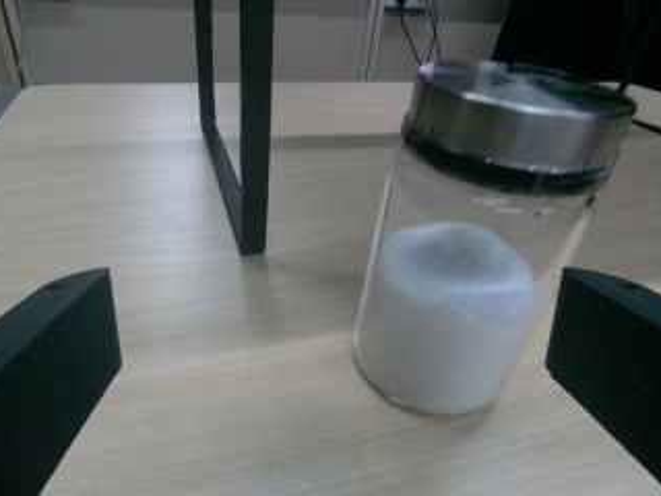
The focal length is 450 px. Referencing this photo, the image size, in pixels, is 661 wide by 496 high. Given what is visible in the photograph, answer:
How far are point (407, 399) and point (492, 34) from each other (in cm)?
195.4

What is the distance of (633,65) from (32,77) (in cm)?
154.0

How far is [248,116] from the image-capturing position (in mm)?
174

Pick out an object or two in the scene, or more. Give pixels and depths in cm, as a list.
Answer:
- jar (465, 280): 12.0 cm

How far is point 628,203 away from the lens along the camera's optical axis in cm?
30.9

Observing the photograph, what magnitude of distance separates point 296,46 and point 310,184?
57.21 inches

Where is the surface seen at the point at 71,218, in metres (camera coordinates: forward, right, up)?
(0.216, -0.131, 0.015)

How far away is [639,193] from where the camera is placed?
0.324m

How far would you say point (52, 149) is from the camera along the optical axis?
0.914 ft

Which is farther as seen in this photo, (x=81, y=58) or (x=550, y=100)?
(x=81, y=58)

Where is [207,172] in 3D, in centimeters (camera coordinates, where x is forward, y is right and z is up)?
(27.6, -7.7, 4.7)

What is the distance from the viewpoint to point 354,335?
0.167 m

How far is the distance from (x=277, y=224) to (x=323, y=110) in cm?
20.2

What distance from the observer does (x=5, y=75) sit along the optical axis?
129.8 centimetres

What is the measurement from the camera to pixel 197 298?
18.0 centimetres

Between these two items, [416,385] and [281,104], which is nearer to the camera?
[416,385]

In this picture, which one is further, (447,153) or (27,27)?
(27,27)

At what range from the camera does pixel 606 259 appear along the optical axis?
24.6 cm
